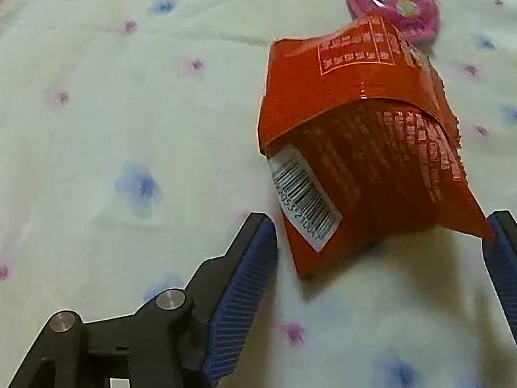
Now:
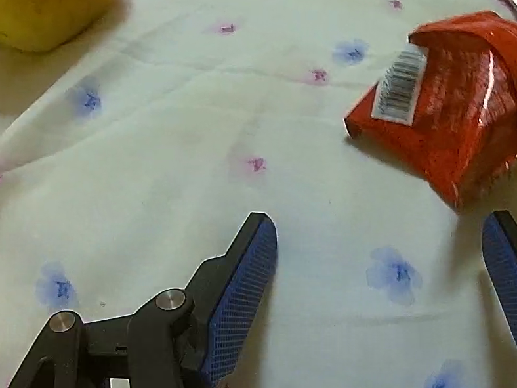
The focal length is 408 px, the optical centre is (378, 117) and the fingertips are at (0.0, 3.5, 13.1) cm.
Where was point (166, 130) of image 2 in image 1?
[14, 75]
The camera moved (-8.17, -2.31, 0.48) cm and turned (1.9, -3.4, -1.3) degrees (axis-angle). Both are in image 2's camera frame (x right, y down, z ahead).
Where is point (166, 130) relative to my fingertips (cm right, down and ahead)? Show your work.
Match in image 1: (14, 75)
Lens distortion: too large to triangulate
Estimated depth ≈ 13.4 cm
Right of the camera ≈ -7.7 cm
Down from the camera ≈ 0.5 cm
Offset = (right, down, depth) - fingertips = (-7.7, 0.5, 13.4) - (0.0, 3.5, 13.1) = (-7.7, -3.0, 0.3) cm
Would the fingertips close on that exact spot? no
